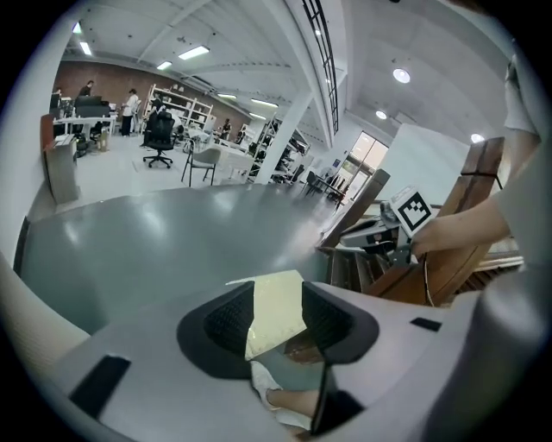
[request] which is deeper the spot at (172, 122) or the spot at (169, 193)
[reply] Of the spot at (172, 122) and the spot at (169, 193), the camera is farther from the spot at (172, 122).
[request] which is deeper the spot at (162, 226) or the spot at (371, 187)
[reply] Of the spot at (162, 226) and the spot at (371, 187), the camera is farther from the spot at (371, 187).
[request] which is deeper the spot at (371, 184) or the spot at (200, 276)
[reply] Of the spot at (371, 184) and the spot at (200, 276), the camera is farther from the spot at (371, 184).
